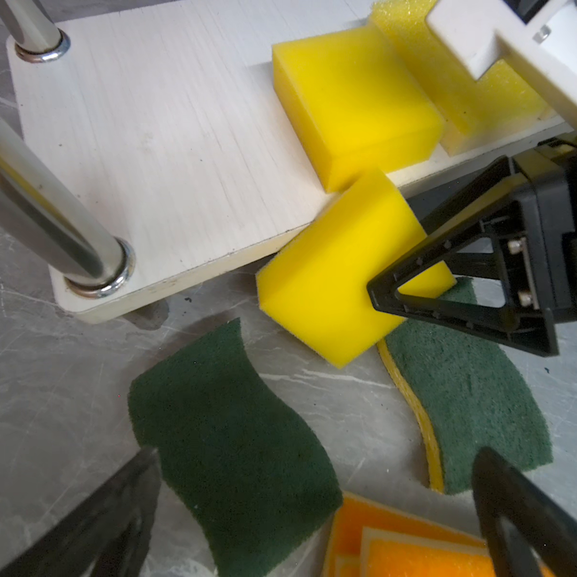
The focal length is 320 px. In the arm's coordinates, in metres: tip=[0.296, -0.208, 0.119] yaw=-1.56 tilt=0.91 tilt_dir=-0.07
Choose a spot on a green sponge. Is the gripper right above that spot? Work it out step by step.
Green sponge: pixel (247, 467)
Where the gripper would land: (298, 460)
Offset right in the image ~ -0.026 m
Offset up in the image ~ -0.003 m
Image right, in the arm's axes = (cos(yaw), sin(yaw)) = (cos(-1.56), sin(-1.56)) = (0.011, -1.000)
Image up, in the arm's axes = (-sin(yaw), cos(yaw)) = (1.000, 0.011)
Move = offset right * image right + offset up * image up = -0.026 * (0.011, -1.000) + (-0.003) * (1.000, 0.011) = (-0.003, 0.026) m
New position = tip + move = (0.296, -0.208) + (-0.003, 0.026) = (0.293, -0.182) m
Distance to move = sqrt((-0.003)**2 + 0.026**2) = 0.026 m
Lined up (within 0.02 m)? 0.026 >= 0.02, so no
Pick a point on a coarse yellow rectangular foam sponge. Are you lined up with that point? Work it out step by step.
Coarse yellow rectangular foam sponge: pixel (490, 106)
Where the gripper would land: (298, 460)
Offset right in the image ~ 0.110 m
Offset up in the image ~ 0.179 m
Image right, in the arm's axes = (cos(yaw), sin(yaw)) = (cos(-1.56), sin(-1.56)) = (0.011, -1.000)
Image up, in the arm's axes = (-sin(yaw), cos(yaw)) = (1.000, 0.011)
Move = offset right * image right + offset up * image up = 0.110 * (0.011, -1.000) + 0.179 * (1.000, 0.011) = (0.180, -0.108) m
New position = tip + move = (0.296, -0.208) + (0.180, -0.108) = (0.476, -0.316) m
Distance to move = sqrt(0.180**2 + (-0.108)**2) = 0.210 m
Lined up (within 0.02 m)? 0.210 >= 0.02, so no
